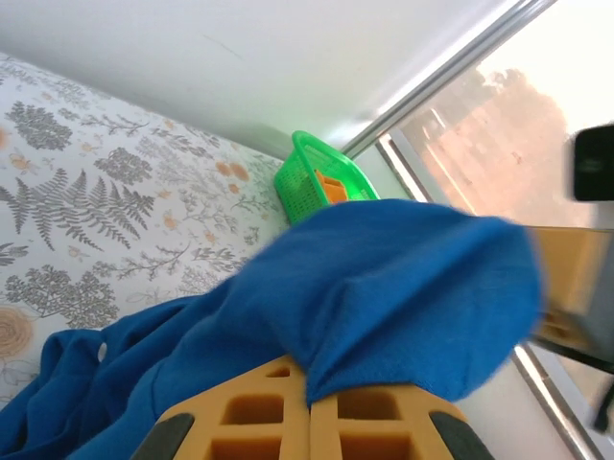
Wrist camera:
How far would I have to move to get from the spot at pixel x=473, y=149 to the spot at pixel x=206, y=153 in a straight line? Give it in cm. About 54.6 centimetres
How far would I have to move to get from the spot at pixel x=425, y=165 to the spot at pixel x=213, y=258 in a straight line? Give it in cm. About 56.8 centimetres
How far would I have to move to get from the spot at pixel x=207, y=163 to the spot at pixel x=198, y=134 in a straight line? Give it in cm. About 6.2 centimetres
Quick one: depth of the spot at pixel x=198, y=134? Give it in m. About 0.614 metres
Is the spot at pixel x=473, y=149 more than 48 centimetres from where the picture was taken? Yes
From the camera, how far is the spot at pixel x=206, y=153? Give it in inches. About 23.7 inches
